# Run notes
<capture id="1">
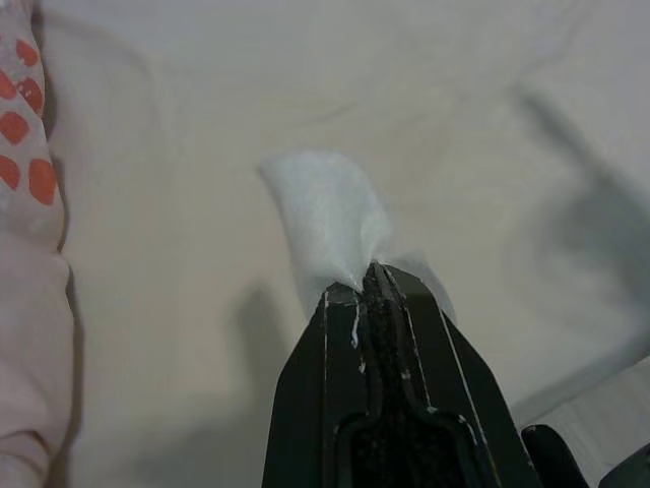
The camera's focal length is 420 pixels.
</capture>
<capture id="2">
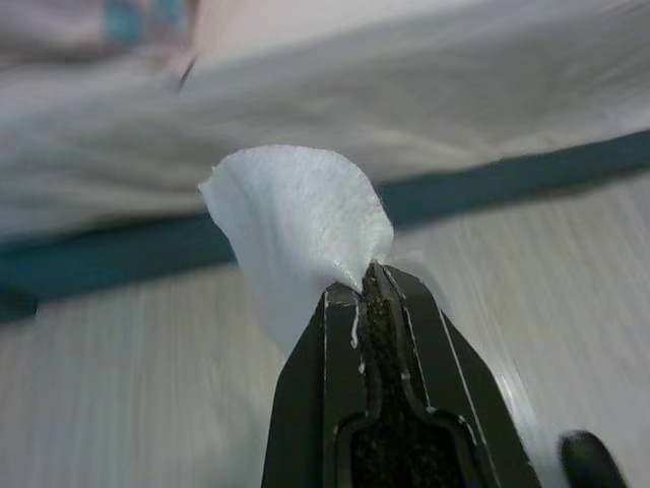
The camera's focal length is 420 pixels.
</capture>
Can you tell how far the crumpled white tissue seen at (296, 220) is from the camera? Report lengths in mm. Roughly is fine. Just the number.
111
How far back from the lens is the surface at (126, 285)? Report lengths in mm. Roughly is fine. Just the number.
816
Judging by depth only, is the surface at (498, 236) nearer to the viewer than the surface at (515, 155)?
no
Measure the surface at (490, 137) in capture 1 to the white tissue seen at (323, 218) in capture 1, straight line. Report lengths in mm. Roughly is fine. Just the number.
292
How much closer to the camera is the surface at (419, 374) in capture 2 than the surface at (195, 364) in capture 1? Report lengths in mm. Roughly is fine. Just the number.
215
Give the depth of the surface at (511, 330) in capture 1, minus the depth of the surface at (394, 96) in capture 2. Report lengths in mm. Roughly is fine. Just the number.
-158
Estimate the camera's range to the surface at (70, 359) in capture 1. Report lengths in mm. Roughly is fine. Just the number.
263
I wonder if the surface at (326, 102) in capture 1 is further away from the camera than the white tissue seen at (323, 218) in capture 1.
yes
